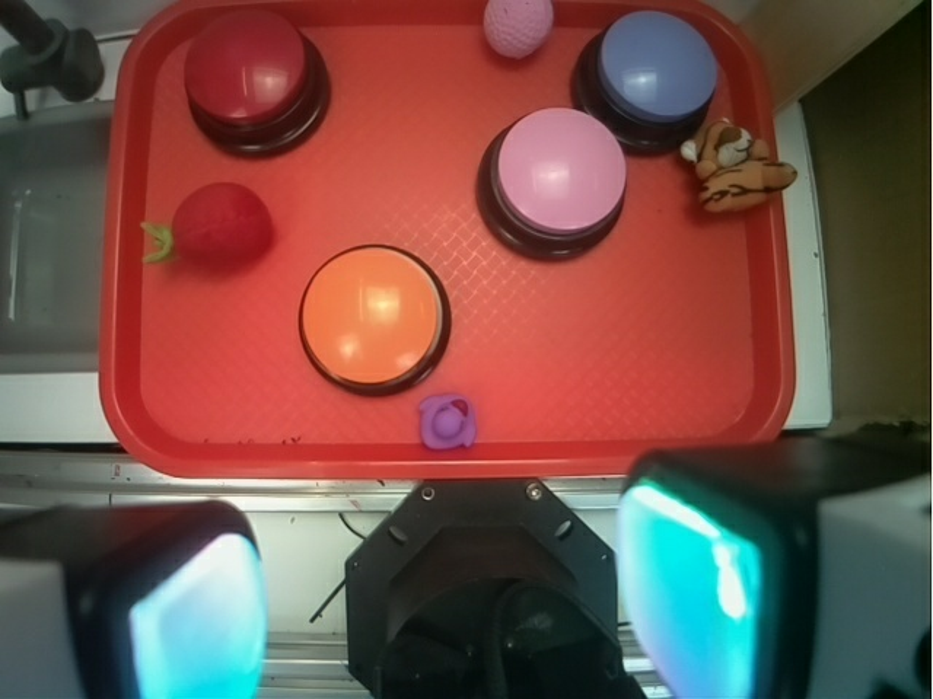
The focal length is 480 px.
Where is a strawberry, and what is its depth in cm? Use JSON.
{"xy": [220, 224], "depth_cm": 25.1}
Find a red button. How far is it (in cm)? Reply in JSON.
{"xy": [250, 70], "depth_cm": 26.3}
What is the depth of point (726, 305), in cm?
29.4
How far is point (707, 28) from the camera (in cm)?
29.9
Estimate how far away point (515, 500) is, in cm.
27.2
